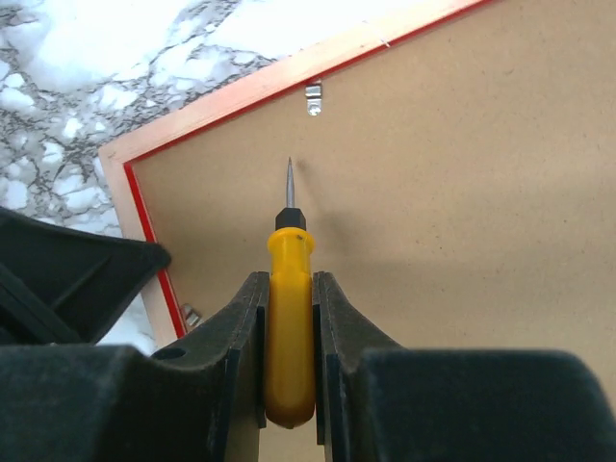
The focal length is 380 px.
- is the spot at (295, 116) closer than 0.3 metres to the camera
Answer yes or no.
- yes
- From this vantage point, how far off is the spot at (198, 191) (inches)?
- around 8.9 inches
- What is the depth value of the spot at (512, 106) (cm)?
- around 18.4 centimetres
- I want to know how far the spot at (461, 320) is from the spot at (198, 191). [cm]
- around 16.4 centimetres
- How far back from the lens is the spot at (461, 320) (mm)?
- around 193 millimetres
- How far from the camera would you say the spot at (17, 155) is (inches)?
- around 10.6 inches
